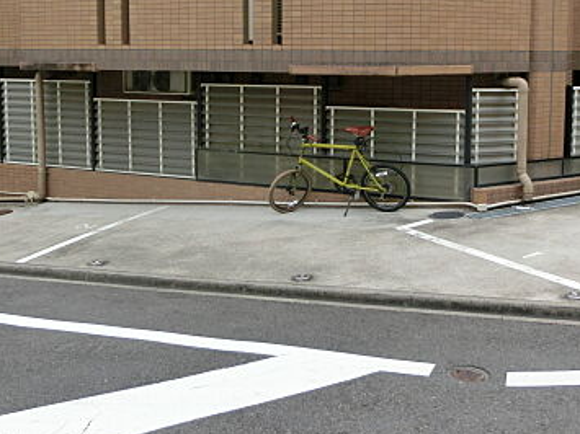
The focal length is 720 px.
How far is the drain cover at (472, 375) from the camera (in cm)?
351.5
